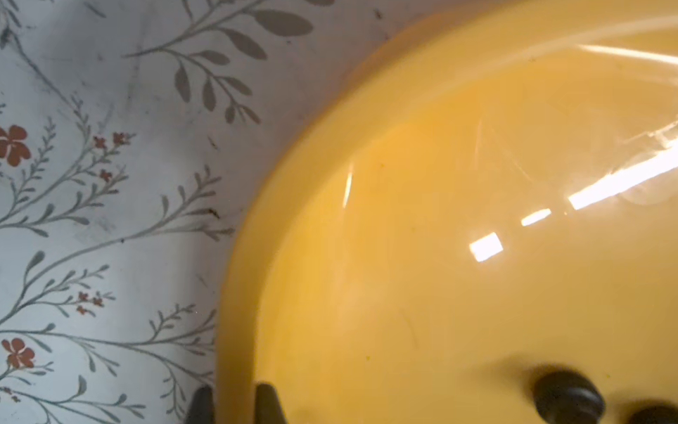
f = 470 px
Query: What's the distance from my viewpoint to the point at [664, 228], in cm?
Result: 12.1 cm
Query: Calculate the distance from the point at [510, 363] to the point at [398, 409]. Report lengths in cm.
Result: 3.2 cm
Query: Please report the distance between the lens and the point at [510, 363]. Report lengths in cm.
Result: 13.9 cm
Query: how far away is the point at [664, 228] from the point at [221, 354]
Report lengths in cm.
Result: 9.8 cm
